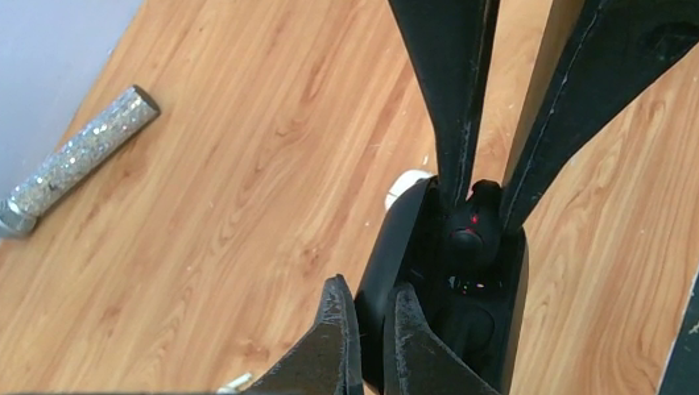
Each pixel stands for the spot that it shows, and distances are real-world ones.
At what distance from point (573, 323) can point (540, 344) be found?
25 millimetres

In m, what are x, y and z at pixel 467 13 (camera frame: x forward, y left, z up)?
(0.091, -0.019, 0.029)

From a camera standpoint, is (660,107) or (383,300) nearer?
(383,300)

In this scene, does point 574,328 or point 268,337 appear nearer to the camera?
point 574,328

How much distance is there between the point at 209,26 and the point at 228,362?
39.9 cm

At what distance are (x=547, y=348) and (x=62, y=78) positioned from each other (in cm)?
64.2

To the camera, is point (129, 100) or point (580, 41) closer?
point (580, 41)

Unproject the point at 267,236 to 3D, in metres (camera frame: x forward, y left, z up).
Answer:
(0.508, 0.072, -0.035)

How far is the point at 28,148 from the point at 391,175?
1.568ft

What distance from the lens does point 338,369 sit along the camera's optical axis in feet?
0.278

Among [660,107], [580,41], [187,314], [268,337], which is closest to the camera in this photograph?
[580,41]

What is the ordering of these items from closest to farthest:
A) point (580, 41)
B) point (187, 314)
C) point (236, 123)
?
point (580, 41)
point (187, 314)
point (236, 123)

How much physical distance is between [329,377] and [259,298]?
1.357ft

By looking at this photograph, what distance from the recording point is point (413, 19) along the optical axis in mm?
95

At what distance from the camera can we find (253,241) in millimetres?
513

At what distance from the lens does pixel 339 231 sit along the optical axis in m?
0.475

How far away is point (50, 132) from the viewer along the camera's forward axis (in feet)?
2.363

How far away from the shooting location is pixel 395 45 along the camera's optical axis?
529 millimetres

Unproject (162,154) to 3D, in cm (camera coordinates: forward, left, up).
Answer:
(62.2, 19.8, 4.5)

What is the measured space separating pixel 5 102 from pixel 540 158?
707 millimetres

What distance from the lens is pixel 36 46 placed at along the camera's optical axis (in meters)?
0.685

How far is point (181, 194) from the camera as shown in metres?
0.583

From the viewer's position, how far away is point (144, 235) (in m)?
0.584
